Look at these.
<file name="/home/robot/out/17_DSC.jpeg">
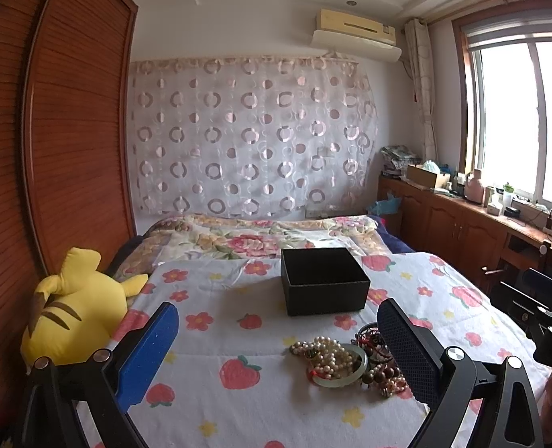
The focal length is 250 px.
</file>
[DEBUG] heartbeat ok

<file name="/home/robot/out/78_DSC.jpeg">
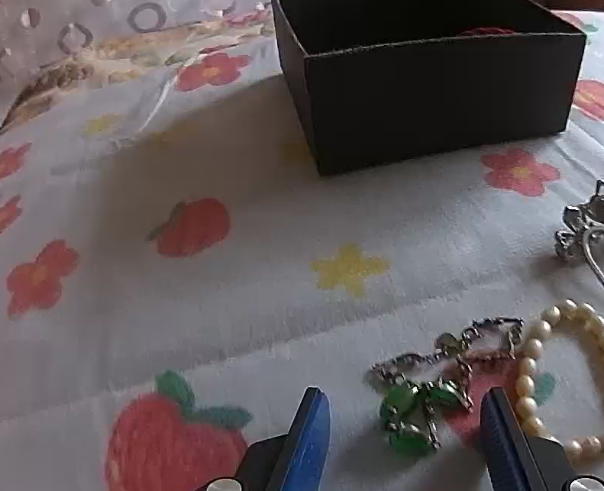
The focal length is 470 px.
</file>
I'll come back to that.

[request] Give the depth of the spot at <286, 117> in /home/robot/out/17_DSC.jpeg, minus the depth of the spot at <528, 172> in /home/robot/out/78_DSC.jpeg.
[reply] 1.86 m
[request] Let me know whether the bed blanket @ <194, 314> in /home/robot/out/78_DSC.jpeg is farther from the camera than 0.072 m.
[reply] yep
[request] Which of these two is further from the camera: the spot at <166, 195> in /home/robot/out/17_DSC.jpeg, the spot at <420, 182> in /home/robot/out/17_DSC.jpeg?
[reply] the spot at <166, 195> in /home/robot/out/17_DSC.jpeg
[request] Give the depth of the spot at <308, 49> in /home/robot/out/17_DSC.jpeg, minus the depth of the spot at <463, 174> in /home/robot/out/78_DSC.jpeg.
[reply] 1.66 m
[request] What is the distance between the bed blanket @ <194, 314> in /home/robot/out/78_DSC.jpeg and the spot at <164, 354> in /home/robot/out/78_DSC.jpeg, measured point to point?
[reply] around 0.02 m
